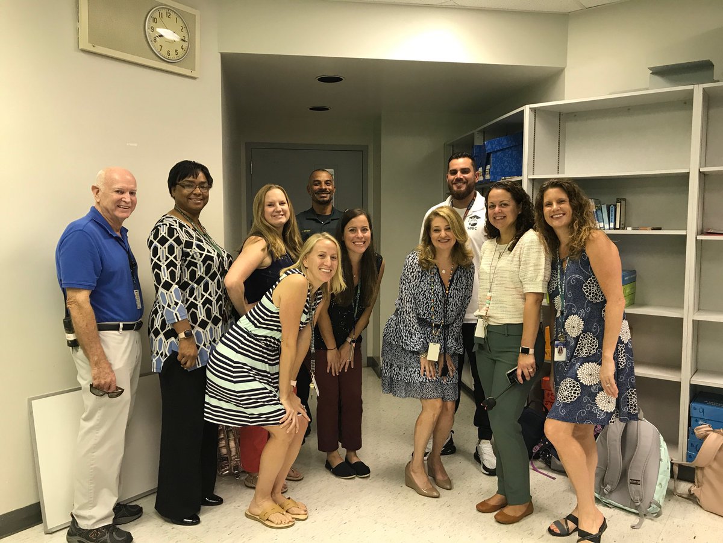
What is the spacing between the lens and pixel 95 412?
2.35 meters

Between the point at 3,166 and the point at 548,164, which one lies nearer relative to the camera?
the point at 3,166

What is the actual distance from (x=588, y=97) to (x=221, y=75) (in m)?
2.32

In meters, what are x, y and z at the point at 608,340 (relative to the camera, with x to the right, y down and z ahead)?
(0.99, 0.28, 2.17)

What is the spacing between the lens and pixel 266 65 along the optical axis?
3492 millimetres

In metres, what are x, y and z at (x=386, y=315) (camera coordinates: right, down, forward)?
(0.24, 0.43, 5.26)

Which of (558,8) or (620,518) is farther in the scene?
(558,8)

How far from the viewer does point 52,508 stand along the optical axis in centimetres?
246

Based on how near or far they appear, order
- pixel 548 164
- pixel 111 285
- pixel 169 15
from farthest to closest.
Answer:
pixel 548 164 → pixel 169 15 → pixel 111 285

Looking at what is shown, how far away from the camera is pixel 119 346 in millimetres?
2389

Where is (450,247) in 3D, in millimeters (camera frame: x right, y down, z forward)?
(438, -117, 2656)

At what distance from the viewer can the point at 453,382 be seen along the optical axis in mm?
2746

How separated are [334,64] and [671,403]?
2994 millimetres

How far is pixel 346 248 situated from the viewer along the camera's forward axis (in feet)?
9.43

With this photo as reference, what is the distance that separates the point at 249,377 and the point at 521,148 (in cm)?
245

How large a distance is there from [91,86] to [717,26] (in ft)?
11.1

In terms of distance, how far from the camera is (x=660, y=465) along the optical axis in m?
2.65

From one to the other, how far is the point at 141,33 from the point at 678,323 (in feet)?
11.4

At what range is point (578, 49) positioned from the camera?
3.50 m

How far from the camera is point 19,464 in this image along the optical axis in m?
2.48

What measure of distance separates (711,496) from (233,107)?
13.3 ft

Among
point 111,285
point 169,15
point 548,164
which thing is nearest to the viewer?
point 111,285

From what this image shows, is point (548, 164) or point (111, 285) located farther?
point (548, 164)
